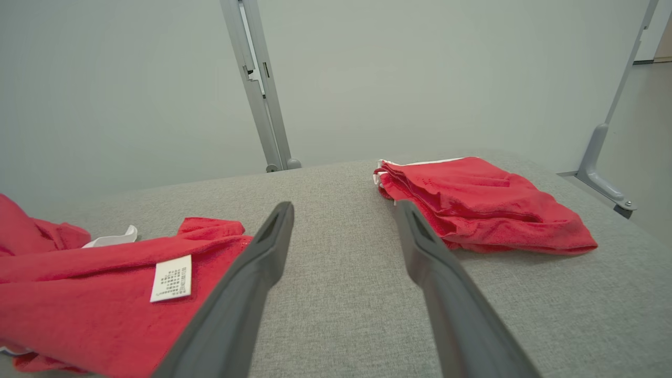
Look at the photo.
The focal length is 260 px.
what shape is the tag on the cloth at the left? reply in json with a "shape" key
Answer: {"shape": "rectangular"}
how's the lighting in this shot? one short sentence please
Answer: the scene is evenly and brightly lit, with only soft shadows.
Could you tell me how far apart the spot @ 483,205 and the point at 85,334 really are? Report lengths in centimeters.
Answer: 29.6
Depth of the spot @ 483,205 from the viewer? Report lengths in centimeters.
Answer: 20.7
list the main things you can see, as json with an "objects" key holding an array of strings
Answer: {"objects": ["red cloth on the left", "red cloth on the right", "white tag with printed text", "grey table surface", "gripper fingers", "pale wall or panel", "metal stands"]}
